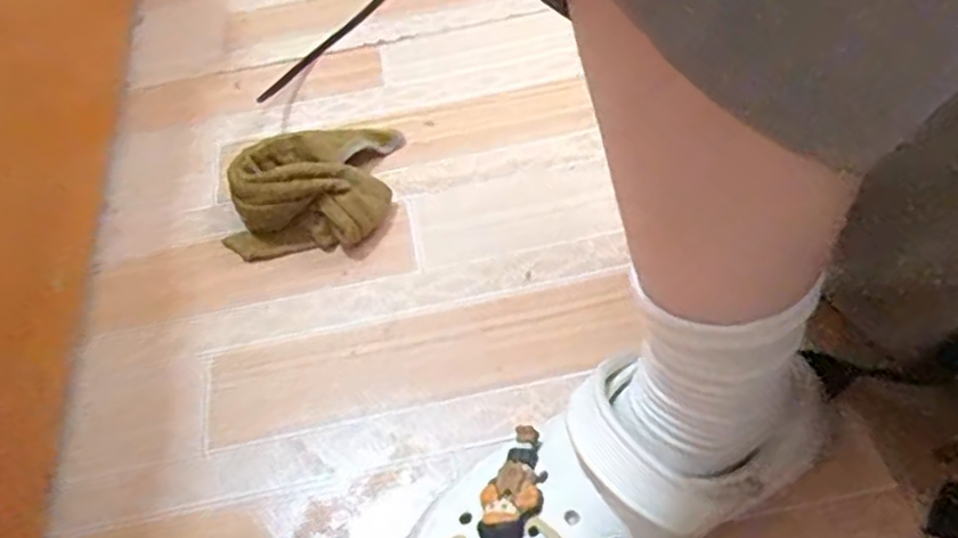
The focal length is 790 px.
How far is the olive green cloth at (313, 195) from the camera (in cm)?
56.6
